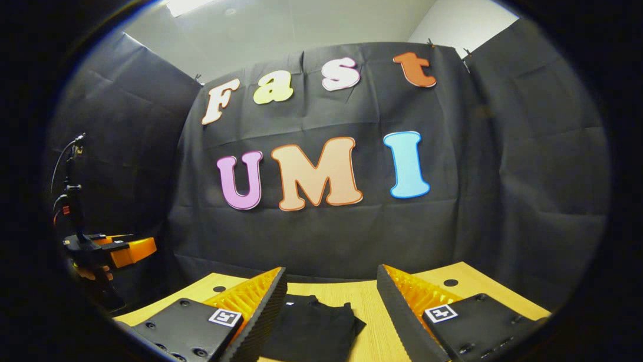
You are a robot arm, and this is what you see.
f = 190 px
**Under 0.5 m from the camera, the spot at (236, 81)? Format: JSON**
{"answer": false}

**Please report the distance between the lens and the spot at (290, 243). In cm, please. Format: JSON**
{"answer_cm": 79.1}

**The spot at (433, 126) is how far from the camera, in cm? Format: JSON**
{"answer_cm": 69.8}

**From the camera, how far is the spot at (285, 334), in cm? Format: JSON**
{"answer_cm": 31.9}

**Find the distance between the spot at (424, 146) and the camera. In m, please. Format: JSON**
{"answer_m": 0.701}

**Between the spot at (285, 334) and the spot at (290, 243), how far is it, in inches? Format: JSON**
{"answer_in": 19.3}

